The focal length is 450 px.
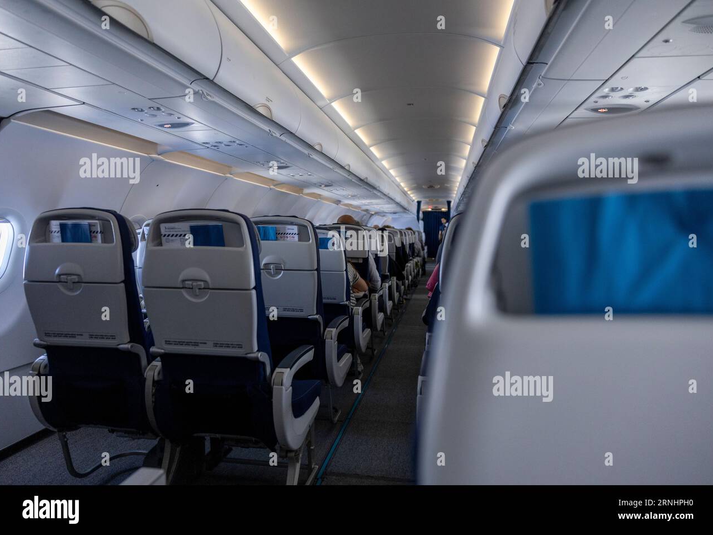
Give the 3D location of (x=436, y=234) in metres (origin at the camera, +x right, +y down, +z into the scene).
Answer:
(5.94, -2.42, 33.33)

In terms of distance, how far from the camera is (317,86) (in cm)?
723

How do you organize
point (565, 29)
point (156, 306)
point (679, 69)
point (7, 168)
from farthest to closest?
point (7, 168) → point (679, 69) → point (565, 29) → point (156, 306)

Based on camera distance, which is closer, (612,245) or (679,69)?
(612,245)

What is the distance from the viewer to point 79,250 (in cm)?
270

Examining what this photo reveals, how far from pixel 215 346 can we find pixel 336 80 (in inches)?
222

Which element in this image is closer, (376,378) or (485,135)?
(376,378)

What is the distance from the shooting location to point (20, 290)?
466cm

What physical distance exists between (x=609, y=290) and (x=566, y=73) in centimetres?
372

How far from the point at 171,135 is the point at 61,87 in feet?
6.59

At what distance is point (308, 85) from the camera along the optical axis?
22.6 ft

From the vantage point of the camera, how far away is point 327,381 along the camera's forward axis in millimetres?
4036

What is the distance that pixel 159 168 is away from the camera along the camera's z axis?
288 inches

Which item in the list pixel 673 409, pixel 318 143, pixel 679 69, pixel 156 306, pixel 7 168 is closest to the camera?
pixel 673 409

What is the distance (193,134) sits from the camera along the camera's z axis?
18.2ft

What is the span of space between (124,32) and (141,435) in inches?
102

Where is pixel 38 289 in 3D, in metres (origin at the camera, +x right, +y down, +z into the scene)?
(-1.95, 0.13, 2.76)

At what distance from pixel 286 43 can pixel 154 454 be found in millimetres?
4834

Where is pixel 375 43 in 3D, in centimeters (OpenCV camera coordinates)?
(24, -283, 570)

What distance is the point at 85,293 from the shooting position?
2.73 m

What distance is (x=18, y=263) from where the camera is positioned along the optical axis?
4636mm

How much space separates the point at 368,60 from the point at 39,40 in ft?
14.6
